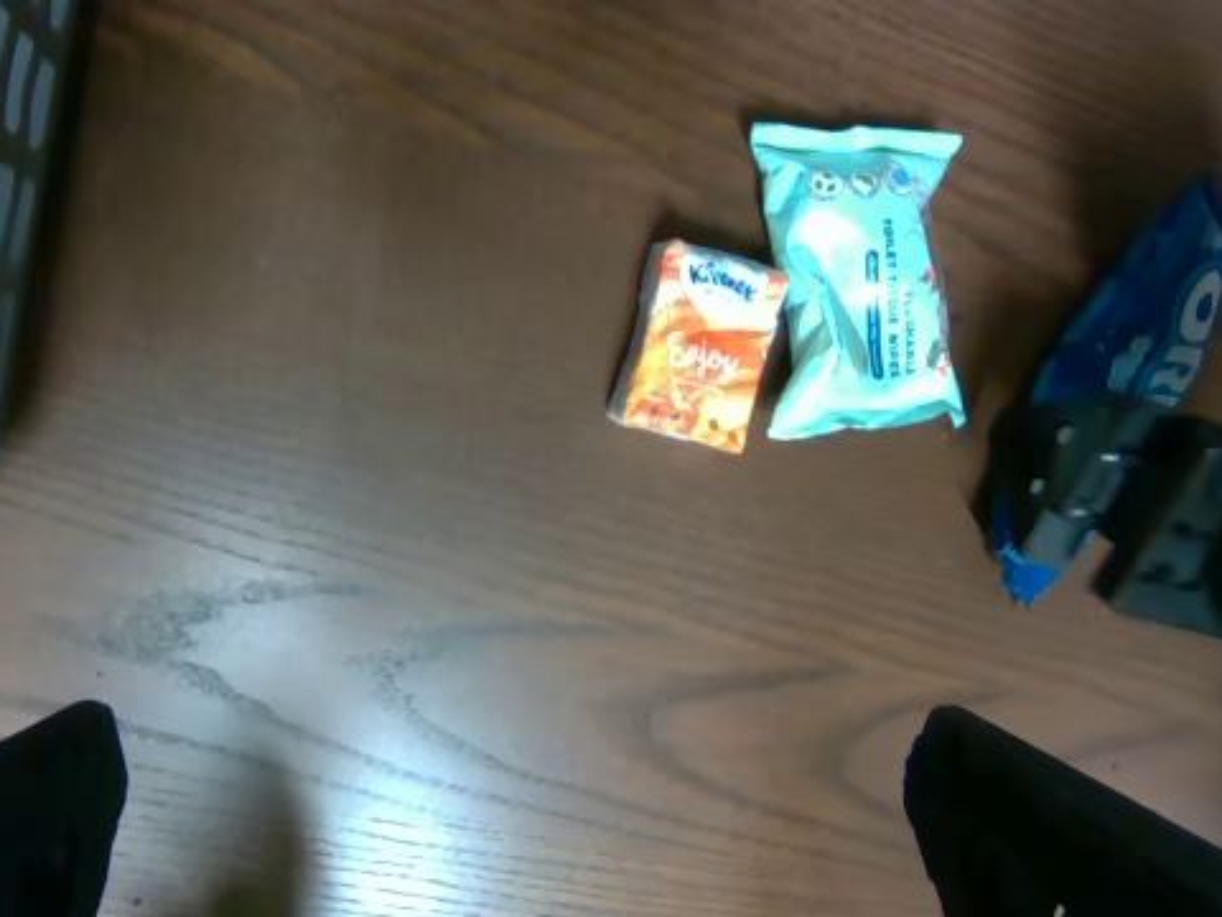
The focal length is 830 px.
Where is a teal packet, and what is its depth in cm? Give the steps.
Position in the image: (851, 179)
Opposite edges: (856, 127), (859, 425)
Size in pixels = sqrt((859 - 856)^2 + (425 - 127)^2) = 298 px
True size: about 11.7 cm
Depth = focal length * true size / size in pixels = 830 * 11.7 / 298 = 32.6 cm
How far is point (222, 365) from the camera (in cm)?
31.6
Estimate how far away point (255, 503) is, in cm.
32.4
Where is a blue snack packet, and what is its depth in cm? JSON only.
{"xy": [1129, 352], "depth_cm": 34.9}
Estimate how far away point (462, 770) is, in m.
0.352
